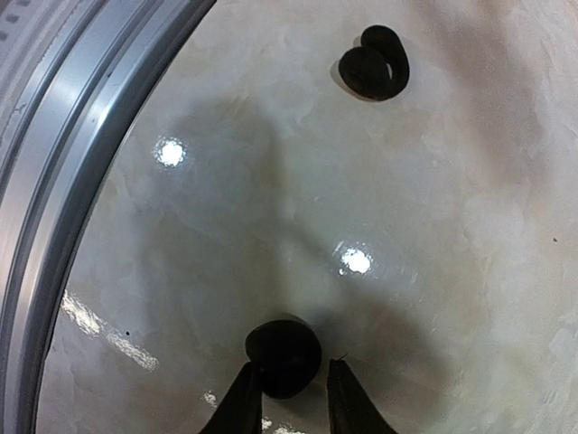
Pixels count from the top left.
Question: Let me know the depth of point (393, 221). In mm, please.
Answer: About 96 mm.

Question: How much distance lies between point (393, 221) and point (492, 202), point to point? In mm, please.
Answer: About 41 mm.

Question: Give me the depth of point (121, 324). In mm, please.
Answer: About 96 mm.

